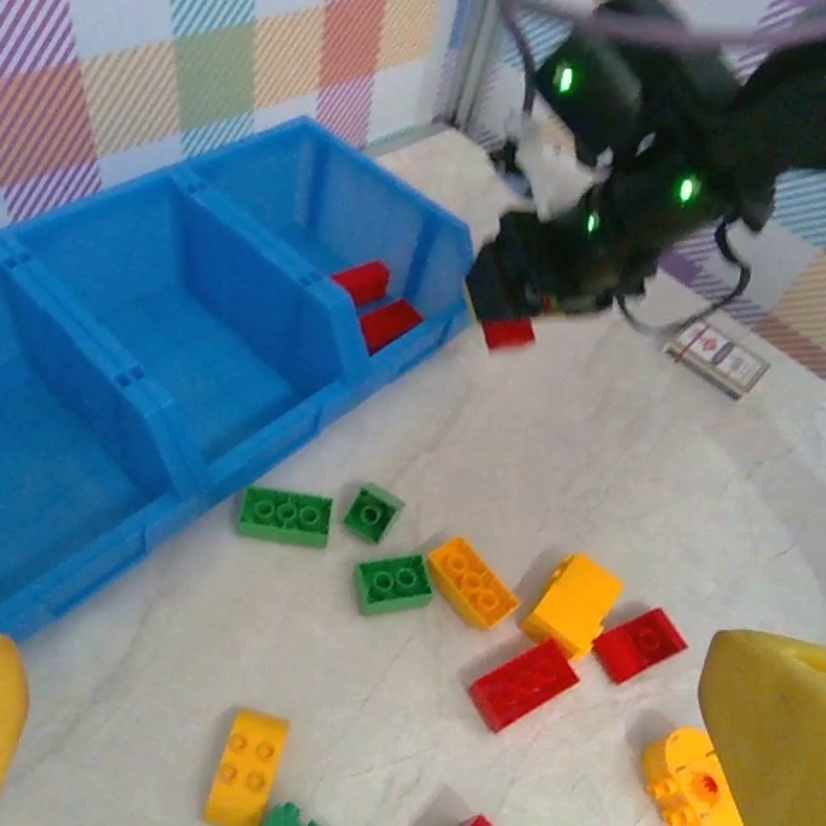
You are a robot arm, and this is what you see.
**Suppose something hits the green brick seen at (389, 584) on the side opposite the red lego seen at (539, 675). Does the green brick seen at (389, 584) move left or right in the image?
[A] right [B] left**
A

**From the camera's view, to catch the red lego seen at (539, 675) before it topples sideways into the green brick seen at (389, 584), put the support on its left or right side?
[A] left [B] right**
A

**Which has less clearance from the photo's bottom edge, the green brick seen at (389, 584) or the yellow brick seen at (240, 792)?
[A] the yellow brick [B] the green brick**
A

